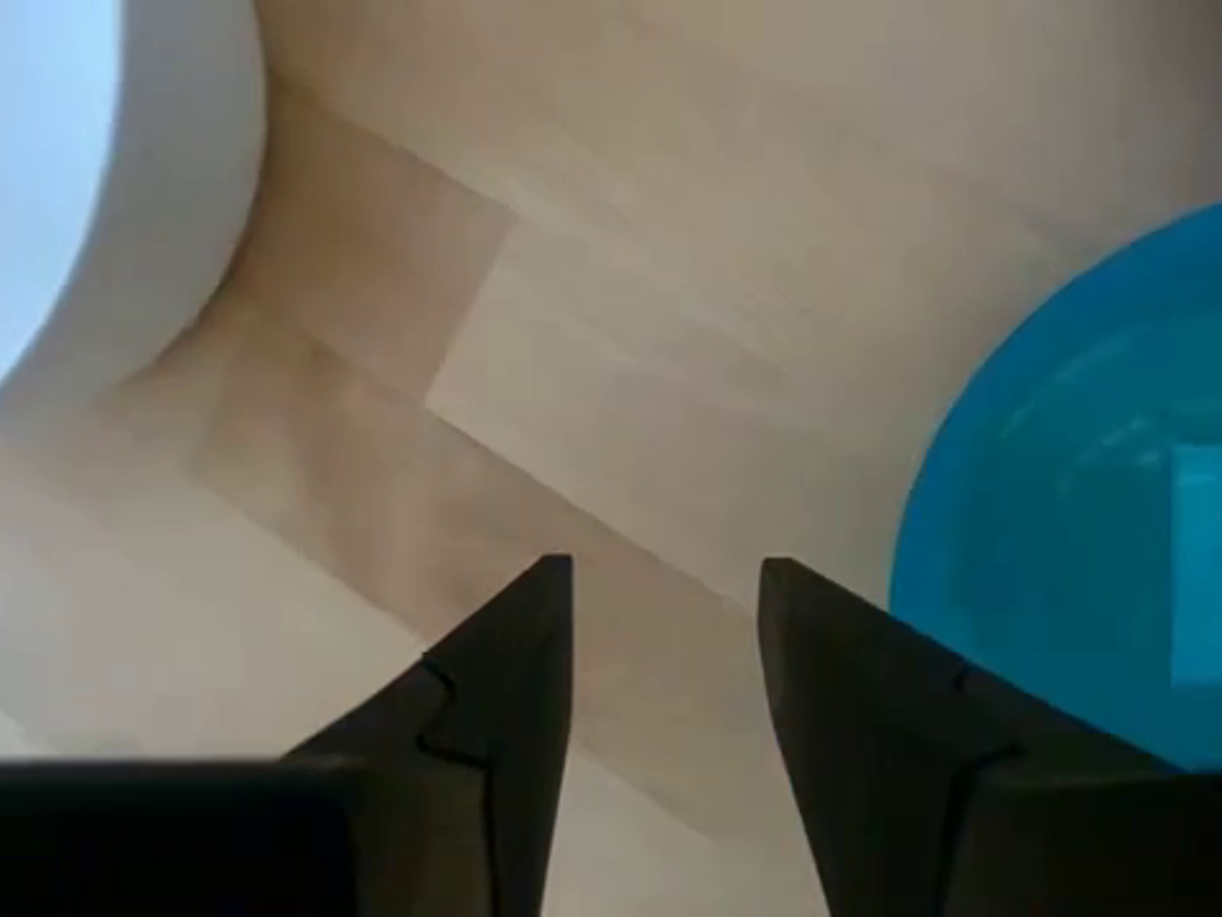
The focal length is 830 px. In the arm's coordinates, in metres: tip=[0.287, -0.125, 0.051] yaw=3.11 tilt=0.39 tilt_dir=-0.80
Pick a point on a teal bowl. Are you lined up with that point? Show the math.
Teal bowl: at (1162, 587)
Spot straight below the gripper: (740, 521)
Offset right in the picture ≈ 0.078 m
Offset up in the picture ≈ -0.010 m
Picture right, in the arm's axes = (cos(yaw), sin(yaw)) = (cos(3.11), sin(3.11)) = (-1.000, 0.032)
Picture up, in the arm's axes = (-sin(yaw), cos(yaw)) = (-0.032, -1.000)
Move = offset right · picture right + offset up · picture up = 0.078 · (-1.000, 0.032) + (-0.010) · (-0.032, -1.000) = (-0.078, 0.012) m
New position = tip + move = (0.287, -0.125) + (-0.078, 0.012) = (0.209, -0.113) m
Length of the move = √((-0.078)² + 0.012²) = 0.079 m
Lined up (within 0.02 m)? 0.079 ≥ 0.02, so no
